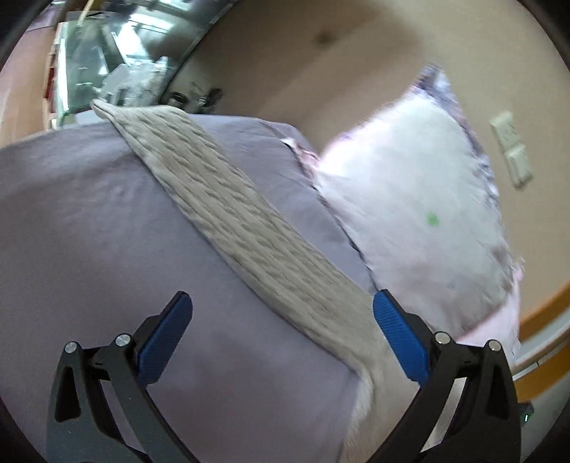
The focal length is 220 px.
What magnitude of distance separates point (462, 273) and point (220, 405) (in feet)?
1.364

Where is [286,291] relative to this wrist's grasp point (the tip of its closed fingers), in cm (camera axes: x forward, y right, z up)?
(5.7, 0.4, -1.8)

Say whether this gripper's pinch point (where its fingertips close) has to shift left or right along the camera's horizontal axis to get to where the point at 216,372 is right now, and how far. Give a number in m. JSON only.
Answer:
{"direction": "left", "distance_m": 0.043}

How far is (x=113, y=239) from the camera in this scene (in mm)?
104

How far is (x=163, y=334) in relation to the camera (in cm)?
7.5

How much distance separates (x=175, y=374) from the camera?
9.6 cm

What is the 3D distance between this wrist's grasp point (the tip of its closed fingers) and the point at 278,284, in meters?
0.056

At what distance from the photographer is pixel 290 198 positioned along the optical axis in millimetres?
266

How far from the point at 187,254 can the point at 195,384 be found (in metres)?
0.088

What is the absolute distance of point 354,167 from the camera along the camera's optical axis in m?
0.311

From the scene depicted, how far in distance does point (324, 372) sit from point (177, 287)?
16.2 cm

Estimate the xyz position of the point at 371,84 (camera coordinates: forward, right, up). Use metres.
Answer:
(0.352, 0.186, 0.307)

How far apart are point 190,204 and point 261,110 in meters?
0.414

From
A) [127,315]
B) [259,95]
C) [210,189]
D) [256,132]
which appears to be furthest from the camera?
[259,95]

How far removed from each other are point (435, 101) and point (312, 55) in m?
0.286

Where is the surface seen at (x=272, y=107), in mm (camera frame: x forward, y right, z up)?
(455, -24, 294)

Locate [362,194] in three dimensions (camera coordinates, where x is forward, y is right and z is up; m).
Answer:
(0.309, 0.120, 0.056)

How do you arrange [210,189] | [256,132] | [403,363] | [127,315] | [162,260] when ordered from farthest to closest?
[256,132] → [210,189] → [162,260] → [127,315] → [403,363]

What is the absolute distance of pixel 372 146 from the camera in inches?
12.00

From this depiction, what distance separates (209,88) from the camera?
0.479 metres

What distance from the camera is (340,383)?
191mm

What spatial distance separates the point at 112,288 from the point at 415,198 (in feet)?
1.218

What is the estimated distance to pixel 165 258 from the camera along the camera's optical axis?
129mm

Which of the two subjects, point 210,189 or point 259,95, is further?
point 259,95

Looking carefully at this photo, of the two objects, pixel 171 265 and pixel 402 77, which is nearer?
pixel 171 265

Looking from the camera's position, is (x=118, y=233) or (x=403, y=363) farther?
(x=118, y=233)

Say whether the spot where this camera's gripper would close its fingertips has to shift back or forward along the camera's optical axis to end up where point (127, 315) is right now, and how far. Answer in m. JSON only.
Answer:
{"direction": "back", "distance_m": 0.037}
